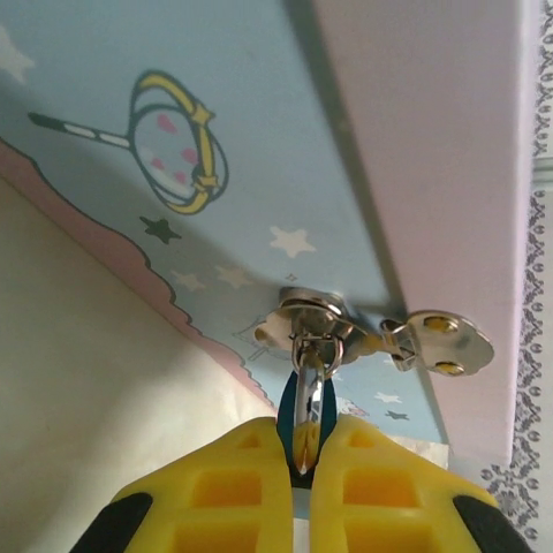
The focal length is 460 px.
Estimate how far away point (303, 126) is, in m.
0.051
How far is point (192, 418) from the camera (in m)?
0.117
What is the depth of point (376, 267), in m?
0.068
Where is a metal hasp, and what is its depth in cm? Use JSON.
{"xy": [439, 342], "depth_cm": 7.9}
